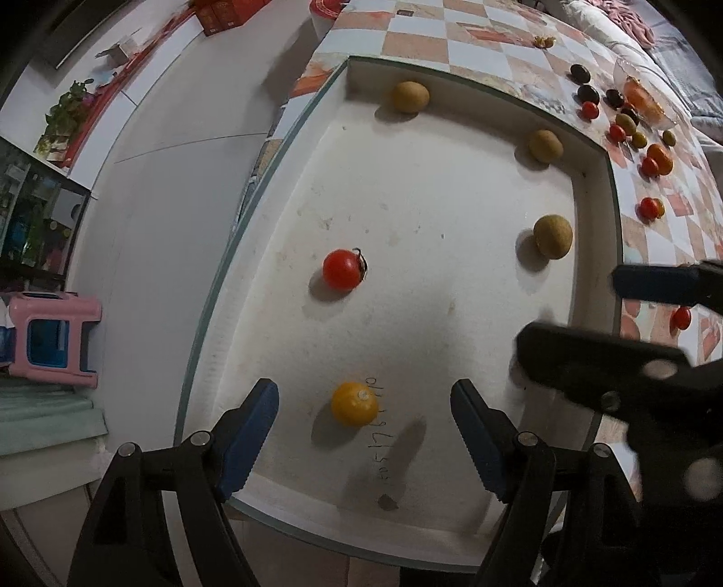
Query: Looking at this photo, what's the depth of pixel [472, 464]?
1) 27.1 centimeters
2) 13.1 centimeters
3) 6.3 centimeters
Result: 2
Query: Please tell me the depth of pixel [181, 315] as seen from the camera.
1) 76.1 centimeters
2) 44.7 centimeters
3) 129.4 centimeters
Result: 1
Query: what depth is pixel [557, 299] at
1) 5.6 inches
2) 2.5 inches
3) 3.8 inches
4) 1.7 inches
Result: 1
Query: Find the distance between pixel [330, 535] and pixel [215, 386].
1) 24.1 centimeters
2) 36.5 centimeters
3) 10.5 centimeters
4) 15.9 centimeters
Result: 3
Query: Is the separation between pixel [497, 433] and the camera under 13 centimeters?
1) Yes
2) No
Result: 1
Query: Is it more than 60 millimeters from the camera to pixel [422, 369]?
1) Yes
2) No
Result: 1
